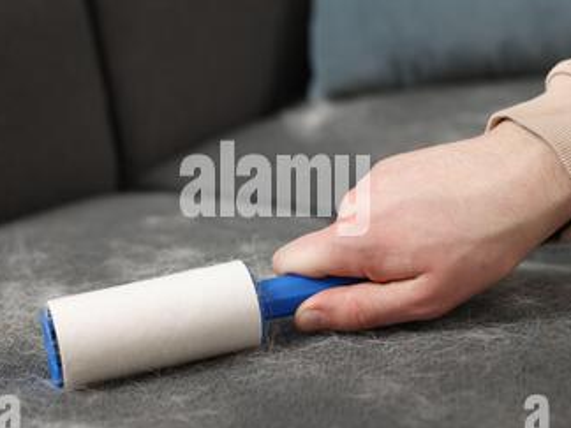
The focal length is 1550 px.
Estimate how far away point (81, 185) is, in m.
1.044
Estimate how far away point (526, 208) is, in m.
0.777
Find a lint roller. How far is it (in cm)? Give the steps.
Position in the image: (168, 321)
Endpoints: (44, 346), (358, 279)
Size in the image = √((358 − 44)² + (346 − 279)²) = 321 px
True size ≈ 15.3 cm
Depth = focal length × true size / size in the image = 1550 × 15.3 / 321 = 73.9 cm
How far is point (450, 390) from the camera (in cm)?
72.0
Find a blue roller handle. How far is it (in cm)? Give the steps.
Position in the image: (293, 293)
Endpoints: (259, 302), (362, 279)
Size in the image = √((362 − 259)² + (302 − 279)²) = 106 px
True size ≈ 5.2 cm
Depth = focal length × true size / size in the image = 1550 × 5.2 / 106 = 76.0 cm
